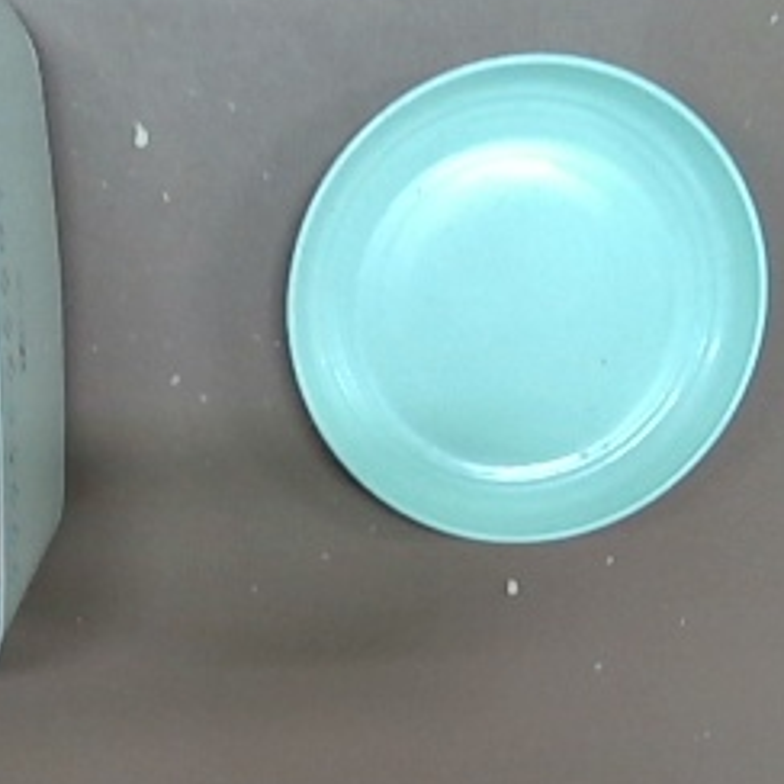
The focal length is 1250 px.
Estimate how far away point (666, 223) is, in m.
0.516
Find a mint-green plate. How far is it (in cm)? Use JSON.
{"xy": [528, 274], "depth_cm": 52.2}
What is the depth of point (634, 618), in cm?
57.3
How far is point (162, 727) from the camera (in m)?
0.573
